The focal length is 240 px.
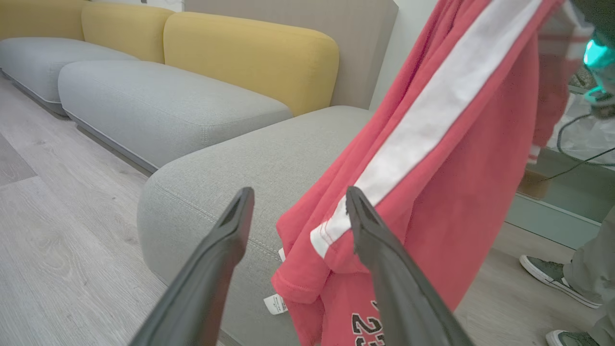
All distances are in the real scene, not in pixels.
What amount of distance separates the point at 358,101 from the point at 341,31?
1.170ft

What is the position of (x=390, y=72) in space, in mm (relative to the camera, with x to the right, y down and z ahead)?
(483, -524, 1327)

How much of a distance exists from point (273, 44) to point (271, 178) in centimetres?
89.8

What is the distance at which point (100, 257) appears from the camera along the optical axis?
63.1 cm

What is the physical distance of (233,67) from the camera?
1.280 meters

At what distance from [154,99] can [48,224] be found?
0.520 metres

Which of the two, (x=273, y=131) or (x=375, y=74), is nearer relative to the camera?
(x=273, y=131)

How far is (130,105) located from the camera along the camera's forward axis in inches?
34.29

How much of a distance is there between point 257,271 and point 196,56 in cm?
145.4

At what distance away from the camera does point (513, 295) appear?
0.773m

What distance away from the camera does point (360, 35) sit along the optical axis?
1.151 metres

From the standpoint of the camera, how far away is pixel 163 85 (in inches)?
37.81

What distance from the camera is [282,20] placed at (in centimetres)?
133.2

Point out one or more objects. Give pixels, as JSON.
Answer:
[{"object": "garment", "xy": [456, 168]}]

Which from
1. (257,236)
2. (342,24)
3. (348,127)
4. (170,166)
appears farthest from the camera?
(342,24)

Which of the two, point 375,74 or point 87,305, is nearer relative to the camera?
point 87,305

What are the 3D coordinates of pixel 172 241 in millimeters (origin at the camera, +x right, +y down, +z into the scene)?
(-243, 140, 423)

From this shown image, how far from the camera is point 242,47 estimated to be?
47.77 inches
